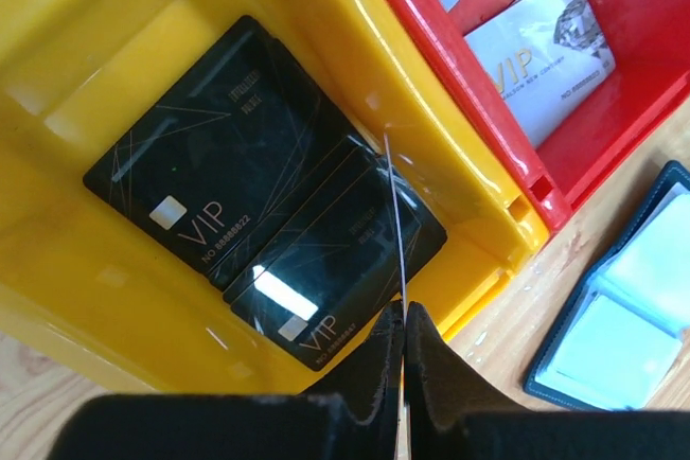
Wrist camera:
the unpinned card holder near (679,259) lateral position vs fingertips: right by 0.162 meters
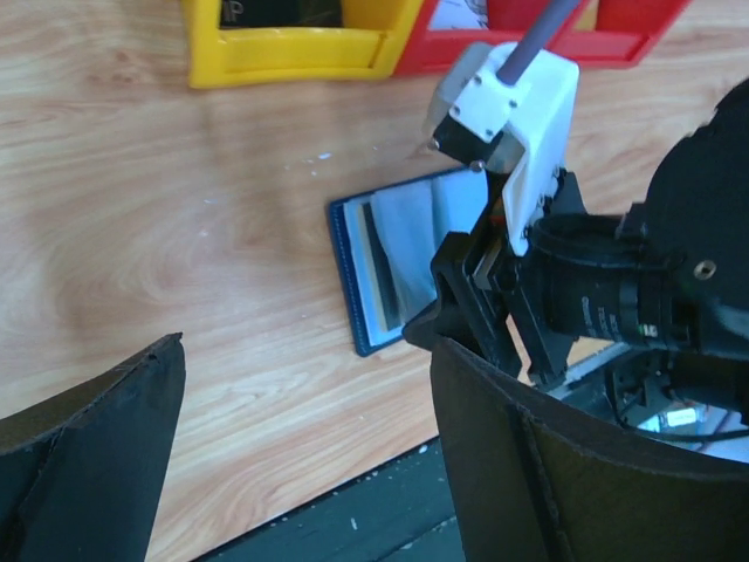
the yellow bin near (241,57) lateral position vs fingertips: left by 0.033 meters
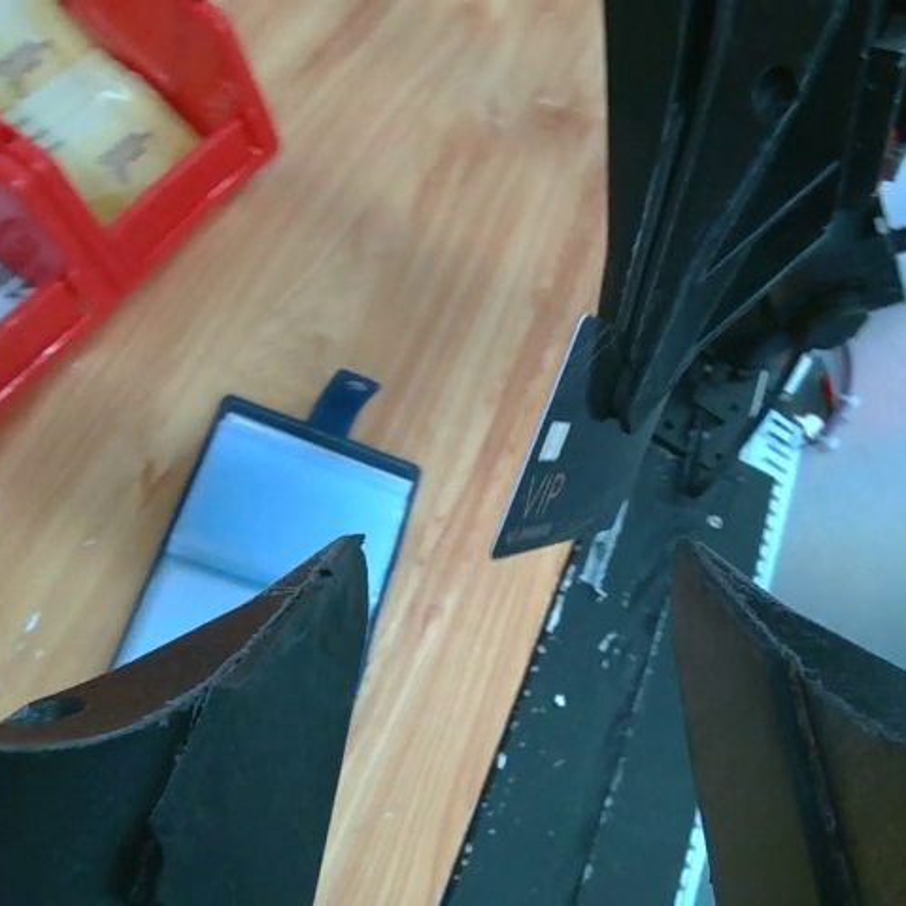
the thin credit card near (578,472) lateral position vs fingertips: right by 0.014 meters
